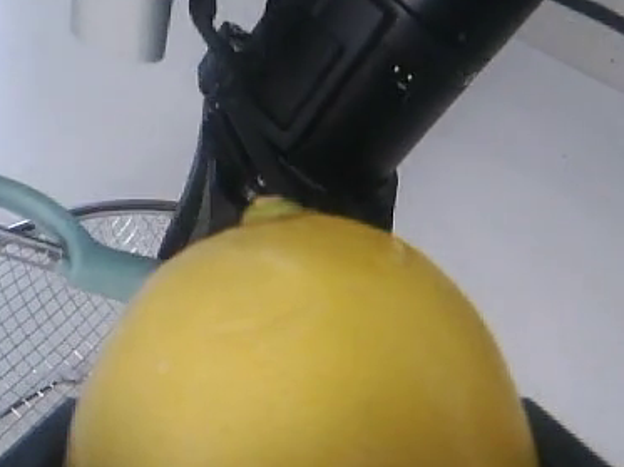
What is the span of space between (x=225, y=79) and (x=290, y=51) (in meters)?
0.02

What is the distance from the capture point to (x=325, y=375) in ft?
0.27

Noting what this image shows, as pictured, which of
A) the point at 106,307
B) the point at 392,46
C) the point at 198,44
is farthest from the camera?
the point at 198,44

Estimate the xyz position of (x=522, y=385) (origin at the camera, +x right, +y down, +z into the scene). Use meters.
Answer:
(0.112, 0.081, 0.444)

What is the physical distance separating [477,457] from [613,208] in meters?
0.53

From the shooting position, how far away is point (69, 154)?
19.24 inches

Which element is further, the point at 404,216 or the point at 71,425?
the point at 404,216

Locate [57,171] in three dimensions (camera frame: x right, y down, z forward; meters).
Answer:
(-0.148, -0.036, 0.476)

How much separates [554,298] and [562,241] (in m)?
0.06

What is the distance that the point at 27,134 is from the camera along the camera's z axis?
492 mm

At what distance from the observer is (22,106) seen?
1.674 ft

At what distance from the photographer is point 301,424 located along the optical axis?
0.08 m

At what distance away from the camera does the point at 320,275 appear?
3.62 inches

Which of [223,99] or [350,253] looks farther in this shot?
[223,99]

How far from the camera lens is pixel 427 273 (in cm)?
10.0

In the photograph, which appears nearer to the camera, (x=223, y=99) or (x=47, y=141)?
(x=223, y=99)

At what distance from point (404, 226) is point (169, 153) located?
0.502 feet

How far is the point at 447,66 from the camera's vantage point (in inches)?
9.63

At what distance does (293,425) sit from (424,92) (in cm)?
18.3

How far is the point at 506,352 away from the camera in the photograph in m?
0.46

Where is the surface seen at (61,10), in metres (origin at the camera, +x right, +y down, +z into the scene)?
(-0.182, -0.162, 0.596)

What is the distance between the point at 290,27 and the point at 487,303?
0.27 meters

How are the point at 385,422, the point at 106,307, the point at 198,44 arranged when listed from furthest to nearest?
the point at 198,44
the point at 106,307
the point at 385,422
